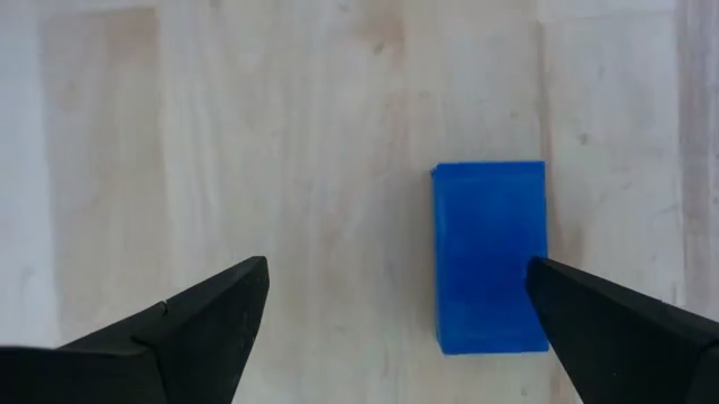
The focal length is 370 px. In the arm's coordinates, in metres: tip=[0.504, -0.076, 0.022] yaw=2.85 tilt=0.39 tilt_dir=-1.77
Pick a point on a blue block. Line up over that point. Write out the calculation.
Blue block: pixel (490, 201)
Where the gripper would land: (393, 262)
Error right in the image ≈ 0.027 m
Error up in the image ≈ 0.020 m
Image right, in the arm's axes = (cos(yaw), sin(yaw)) = (cos(2.85), sin(2.85)) = (-0.958, 0.287)
Image up, in the arm's axes = (-sin(yaw), cos(yaw)) = (-0.287, -0.958)
Move = error right × image right + error up × image up = 0.027 × (-0.958, 0.287) + 0.020 × (-0.287, -0.958) = (-0.032, -0.011) m
New position = tip + move = (0.504, -0.076) + (-0.032, -0.011) = (0.472, -0.087) m
Length of the move = √((-0.032)² + (-0.011)²) = 0.034 m
Lined up already (within 0.02 m)? 0.034 ≥ 0.02, so no
